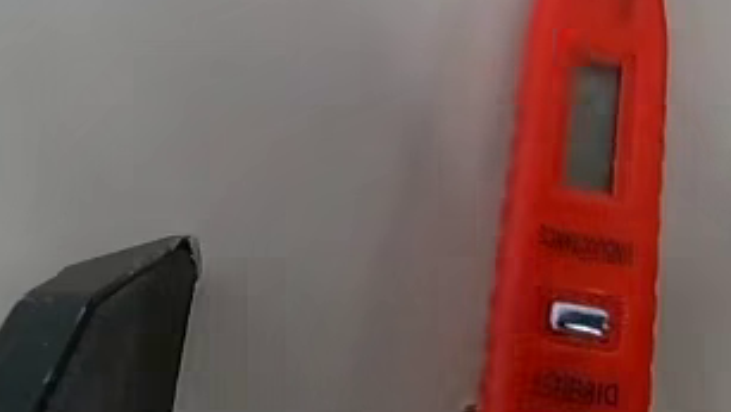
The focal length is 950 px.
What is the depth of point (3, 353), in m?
0.070
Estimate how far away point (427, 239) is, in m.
0.105
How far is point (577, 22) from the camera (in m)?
0.107
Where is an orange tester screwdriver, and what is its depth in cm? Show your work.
Location: (594, 158)
Edge pixels: (517, 108), (664, 125)
Size in the image = √((664 - 517)² + (125 - 108)²) = 148 px
Physical size ≈ 1.6 cm
Distance from the camera = focal length × physical size / size in the image = 950 × 1.6 / 148 = 10.3 cm
